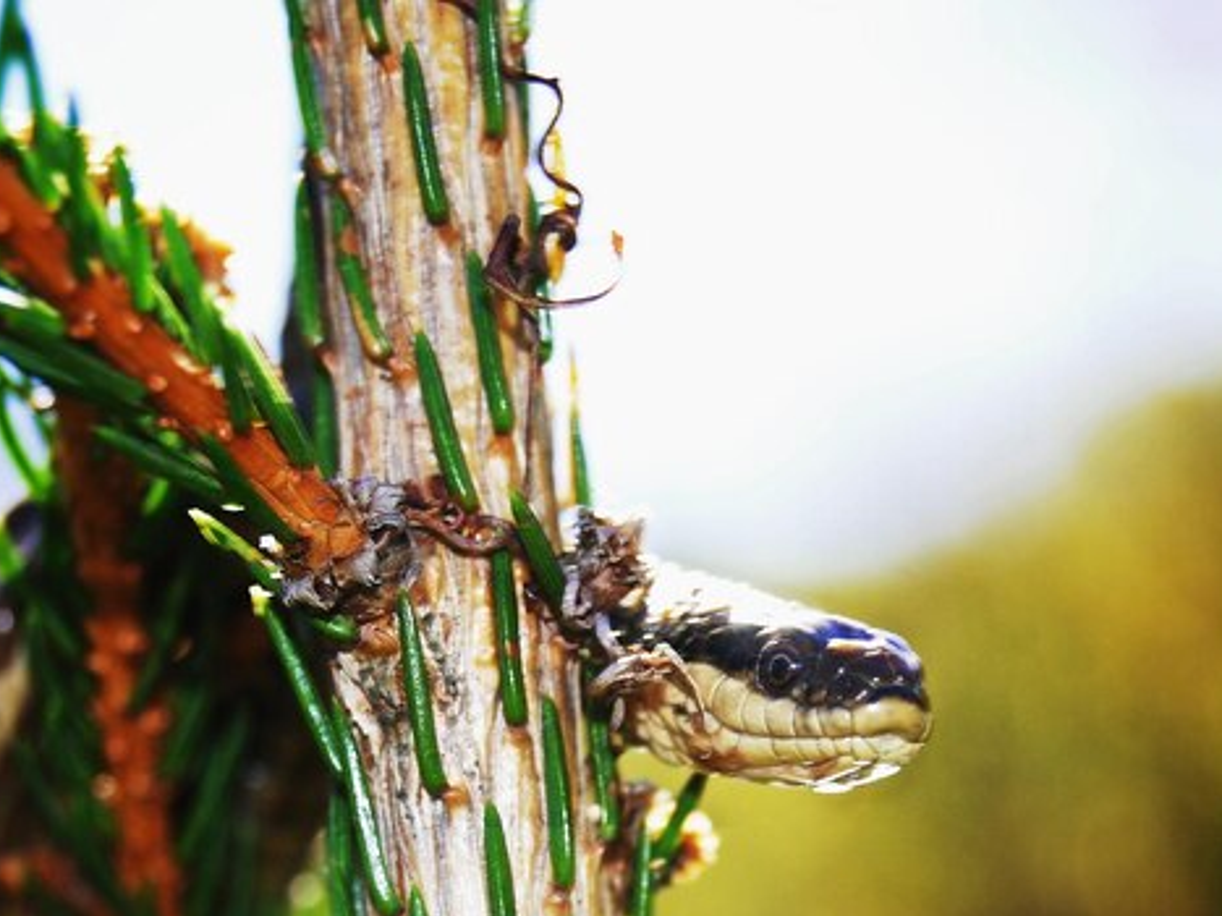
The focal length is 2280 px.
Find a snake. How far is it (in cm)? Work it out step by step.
Location: (739, 671)
Opposite edges: (566, 592), (917, 752)
Size in the image = √((917 − 566)² + (752 − 592)²) = 386 px
Actual size ≈ 2.9 cm
Depth = focal length × actual size ÷ size in the image = 2280 × 2.9 ÷ 386 = 17.1 cm
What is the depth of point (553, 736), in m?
0.156
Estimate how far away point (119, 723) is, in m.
0.197
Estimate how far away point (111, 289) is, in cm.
14.9
